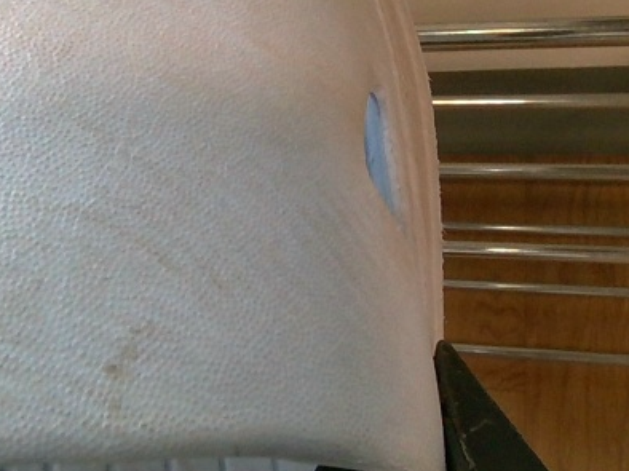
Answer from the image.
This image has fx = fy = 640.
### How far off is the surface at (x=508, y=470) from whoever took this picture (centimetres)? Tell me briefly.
The surface at (x=508, y=470) sits about 6.8 centimeters away.

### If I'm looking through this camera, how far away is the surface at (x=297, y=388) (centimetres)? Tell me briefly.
Its depth is about 6.2 centimeters.

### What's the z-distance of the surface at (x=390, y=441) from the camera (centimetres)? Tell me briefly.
Approximately 7.0 centimeters.

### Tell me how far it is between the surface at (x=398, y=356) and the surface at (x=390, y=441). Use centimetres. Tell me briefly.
Roughly 0.9 centimeters in a straight line.

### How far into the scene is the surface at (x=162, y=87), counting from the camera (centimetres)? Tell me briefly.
Depth: 6.5 centimeters.

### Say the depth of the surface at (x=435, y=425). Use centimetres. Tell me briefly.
About 7.7 centimeters.

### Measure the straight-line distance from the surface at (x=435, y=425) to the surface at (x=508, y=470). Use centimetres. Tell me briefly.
I get 1.1 centimeters.

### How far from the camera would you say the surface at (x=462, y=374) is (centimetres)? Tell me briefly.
Roughly 8.3 centimeters from the viewpoint.

